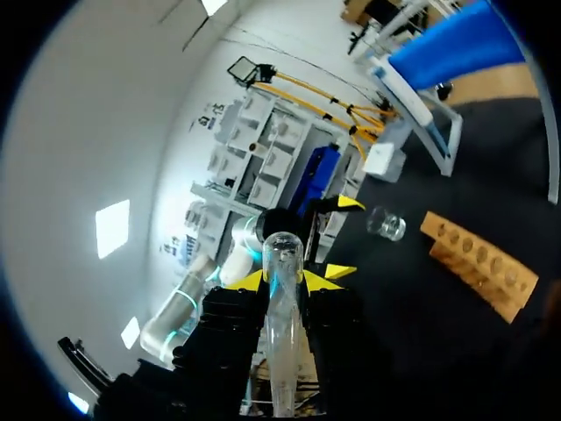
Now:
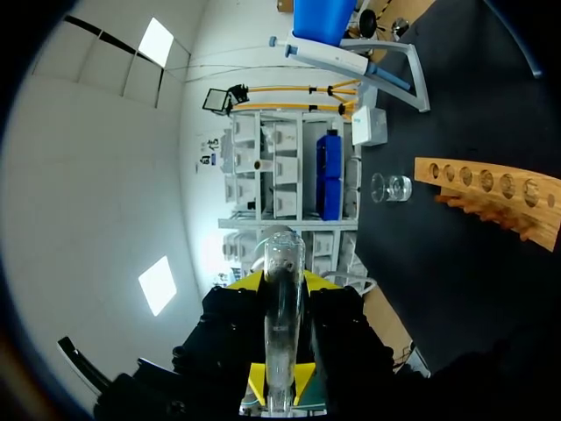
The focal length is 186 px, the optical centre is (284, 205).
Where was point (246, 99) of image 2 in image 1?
[269, 81]
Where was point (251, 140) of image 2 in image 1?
[255, 121]
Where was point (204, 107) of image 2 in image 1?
[229, 71]
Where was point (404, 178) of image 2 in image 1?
[401, 221]
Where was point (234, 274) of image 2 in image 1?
[187, 242]
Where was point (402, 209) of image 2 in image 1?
[387, 246]
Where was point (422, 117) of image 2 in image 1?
[441, 179]
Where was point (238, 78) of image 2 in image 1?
[272, 58]
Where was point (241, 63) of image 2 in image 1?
[280, 46]
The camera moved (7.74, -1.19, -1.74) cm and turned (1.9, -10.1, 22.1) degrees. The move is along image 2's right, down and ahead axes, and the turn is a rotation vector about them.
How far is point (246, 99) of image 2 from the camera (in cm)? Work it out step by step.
In image 1: (269, 81)
Lens distortion: too large to triangulate
Depth ≈ 185.7 cm
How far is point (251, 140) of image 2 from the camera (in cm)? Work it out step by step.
In image 1: (255, 121)
Lens distortion: too large to triangulate
Depth ≈ 180.9 cm
